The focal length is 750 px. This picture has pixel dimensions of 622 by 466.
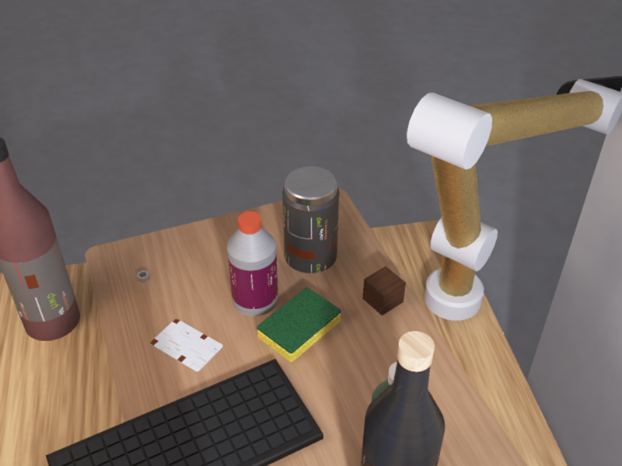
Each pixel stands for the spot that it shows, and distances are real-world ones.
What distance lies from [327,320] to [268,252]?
125 millimetres

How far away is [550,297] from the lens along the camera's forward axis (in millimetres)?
2304

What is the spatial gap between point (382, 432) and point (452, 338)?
36.7 centimetres

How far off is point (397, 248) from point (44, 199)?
1841 mm

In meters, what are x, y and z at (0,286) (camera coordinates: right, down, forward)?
(-0.455, 0.079, 1.096)

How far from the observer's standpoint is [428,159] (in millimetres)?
2824

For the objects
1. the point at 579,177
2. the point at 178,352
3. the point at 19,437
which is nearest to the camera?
the point at 19,437

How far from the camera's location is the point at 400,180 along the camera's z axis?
2.73m

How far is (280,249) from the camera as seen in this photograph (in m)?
1.16

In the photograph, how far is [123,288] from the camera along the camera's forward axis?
1.09 meters

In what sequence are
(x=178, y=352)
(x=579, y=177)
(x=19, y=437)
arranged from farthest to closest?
(x=579, y=177)
(x=178, y=352)
(x=19, y=437)

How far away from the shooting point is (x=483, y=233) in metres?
0.96

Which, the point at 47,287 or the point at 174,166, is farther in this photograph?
the point at 174,166

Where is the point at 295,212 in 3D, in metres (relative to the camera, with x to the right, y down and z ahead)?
(-0.021, -0.029, 1.036)

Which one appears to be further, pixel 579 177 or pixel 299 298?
pixel 579 177

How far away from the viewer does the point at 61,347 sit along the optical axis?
1.01 meters

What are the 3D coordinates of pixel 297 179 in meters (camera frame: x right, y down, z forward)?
(-0.019, -0.076, 1.047)

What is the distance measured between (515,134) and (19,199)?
1.922 feet

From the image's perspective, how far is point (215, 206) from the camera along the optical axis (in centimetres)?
262.0

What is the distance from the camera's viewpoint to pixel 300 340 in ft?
3.25

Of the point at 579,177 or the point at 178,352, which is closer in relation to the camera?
the point at 178,352

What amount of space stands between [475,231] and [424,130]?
0.730 ft

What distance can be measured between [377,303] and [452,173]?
294 mm
